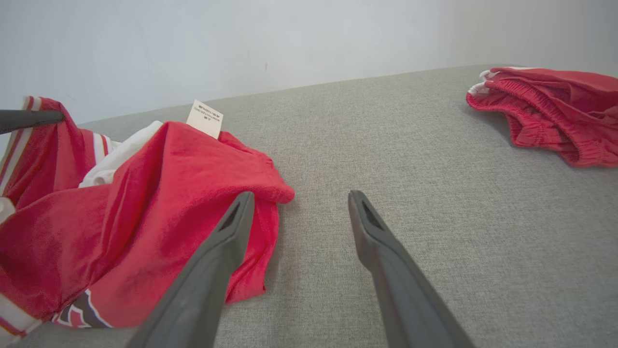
please estimate depth for the point at (330, 113)
(1) 30.2 centimetres
(2) 15.7 centimetres
Answer: (1)
How far away from the viewer does the point at (447, 155) sit?
(1) 10.2 centimetres
(2) 21.6 centimetres
Answer: (2)
In this picture, how far from the camera is the point at (396, 264)?
(1) 3.4 centimetres
(2) 0.7 centimetres
(3) 7.3 centimetres
(4) 1.6 centimetres
Answer: (3)
distance camera the point at (371, 141)
(1) 24.4 centimetres
(2) 53.7 centimetres
Answer: (1)
nearer the camera? the point at (83, 16) or the point at (471, 250)
(1) the point at (471, 250)
(2) the point at (83, 16)
Answer: (1)
Find the depth of the point at (132, 47).
(1) 55.1 centimetres
(2) 33.9 centimetres
Answer: (1)
